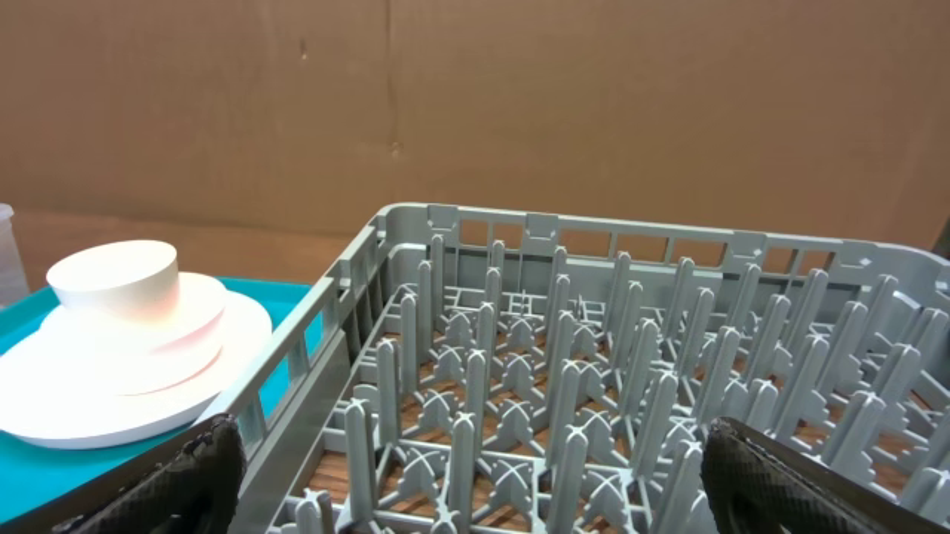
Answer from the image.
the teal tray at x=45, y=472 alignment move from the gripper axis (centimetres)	left 26.0; down 16.5
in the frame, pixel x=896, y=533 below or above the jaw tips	below
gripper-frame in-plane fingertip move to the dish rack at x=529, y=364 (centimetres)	right 4.3; down 14.8
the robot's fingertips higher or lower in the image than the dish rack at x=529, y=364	lower
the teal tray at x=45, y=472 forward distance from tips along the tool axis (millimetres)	139
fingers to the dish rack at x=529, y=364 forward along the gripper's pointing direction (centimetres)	22.9
